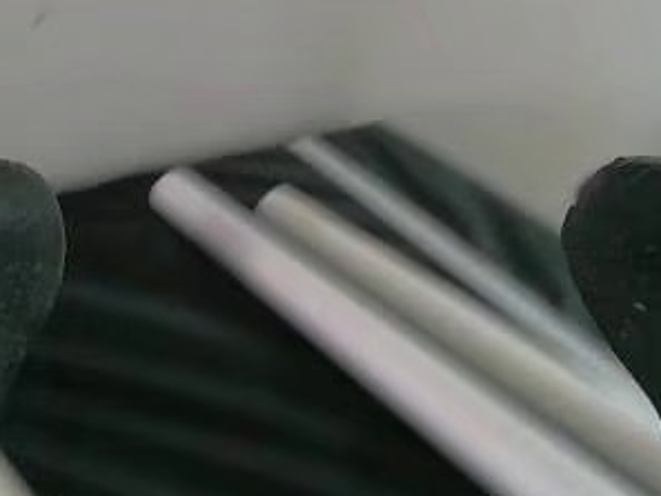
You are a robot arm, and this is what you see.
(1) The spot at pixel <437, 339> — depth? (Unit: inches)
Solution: 21.3in
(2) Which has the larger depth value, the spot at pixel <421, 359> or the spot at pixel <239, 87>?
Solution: the spot at pixel <239, 87>
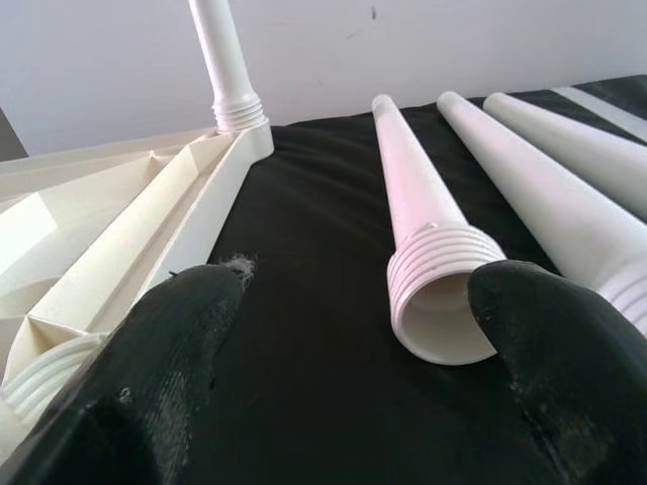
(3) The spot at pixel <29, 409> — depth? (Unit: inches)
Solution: 5.4in
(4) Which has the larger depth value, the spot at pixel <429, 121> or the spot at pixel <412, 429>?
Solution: the spot at pixel <429, 121>
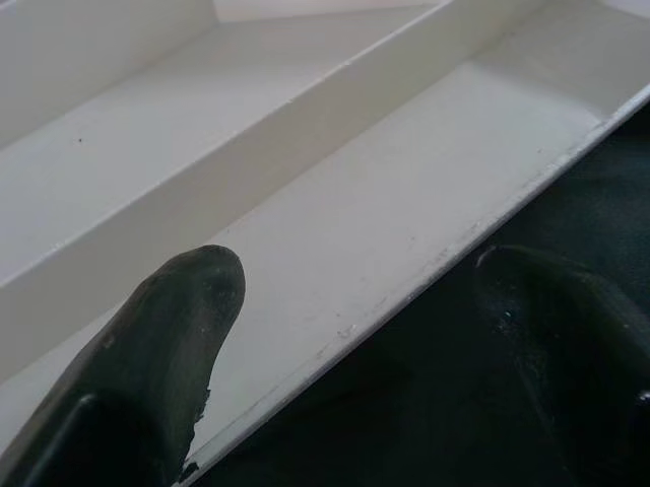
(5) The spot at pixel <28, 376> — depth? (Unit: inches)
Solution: 5.0in
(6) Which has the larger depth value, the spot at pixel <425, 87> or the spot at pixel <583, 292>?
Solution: the spot at pixel <425, 87>
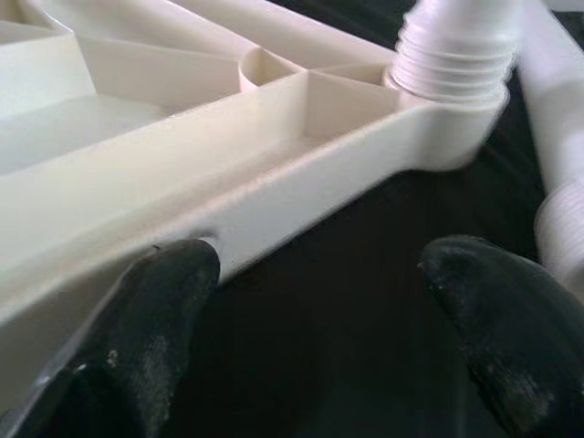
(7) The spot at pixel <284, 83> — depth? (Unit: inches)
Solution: 6.7in
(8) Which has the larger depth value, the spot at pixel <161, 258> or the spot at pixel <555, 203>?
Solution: the spot at pixel <555, 203>
